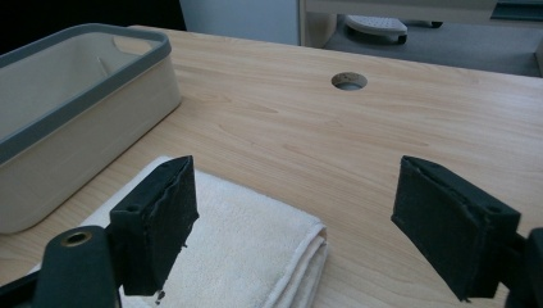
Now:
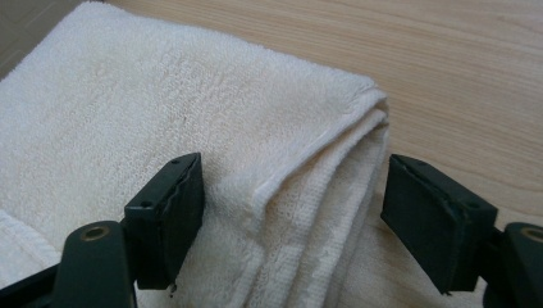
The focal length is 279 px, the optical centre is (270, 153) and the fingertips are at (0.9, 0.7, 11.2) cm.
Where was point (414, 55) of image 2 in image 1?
[347, 195]
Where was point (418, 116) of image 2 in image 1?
[347, 234]
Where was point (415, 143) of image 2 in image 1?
[345, 250]
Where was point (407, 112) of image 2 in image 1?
[342, 231]
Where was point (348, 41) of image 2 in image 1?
[310, 182]
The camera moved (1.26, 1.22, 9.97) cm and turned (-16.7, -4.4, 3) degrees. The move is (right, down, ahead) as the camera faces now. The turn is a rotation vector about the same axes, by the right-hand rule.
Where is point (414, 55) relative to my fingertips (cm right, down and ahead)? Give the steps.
In image 1: (347, 195)
Lens distortion: small
Corrected for the turn = (347, 195) rotated by (16.7, 4.4, -3) degrees = (371, 108)
Parallax in y = 108 - 55 = 53 px
Pixels from centre = 108 - 153 = -45 px
Depth = (focal length × move down - pixels from centre × move ahead) / parallax = (279 × 1.22 - (-45) × 9.97) / 53 = (340.38 - (-448.65)) / 53 = 789.03 / 53 = 14.9 cm
Right of the camera = (x - centre x) × depth / focal length = (414 - 270) × 14.9 / 279 = 7.7 cm
Down from the camera = (y - centre y) × depth / focal length = (55 - 153) × 14.9 / 279 = -5.2 cm
From the fingertips = (right, down, depth) - fingertips = (7.7, -5.2, 14.9) - (0.9, 0.7, 11.2) = (6.8, -5.9, 3.7) cm
Between the fingers? no
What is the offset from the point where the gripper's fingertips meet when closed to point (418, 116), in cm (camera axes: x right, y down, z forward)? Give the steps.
In image 1: (347, 234)
Lens distortion: small
Corrected for the turn = (347, 234) rotated by (16.7, 4.4, -3) degrees = (369, 147)
Parallax in x = 369 - 418 = -49 px
Pixels from centre = 369 - 270 = 99 px
Depth = (focal length × move right - pixels from centre × move ahead) / parallax = (279 × 1.26 - 99 × 9.97) / (-49) = (351.54 - 987.03) / (-49) = -635.49 / (-49) = 13.0 cm
Right of the camera = (x - centre x) × depth / focal length = (418 - 270) × 13.0 / 279 = 6.9 cm
Down from the camera = (y - centre y) × depth / focal length = (116 - 153) × 13.0 / 279 = -1.7 cm
From the fingertips = (right, down, depth) - fingertips = (6.9, -1.7, 13.0) - (0.9, 0.7, 11.2) = (6.0, -2.4, 1.8) cm
Between the fingers? no
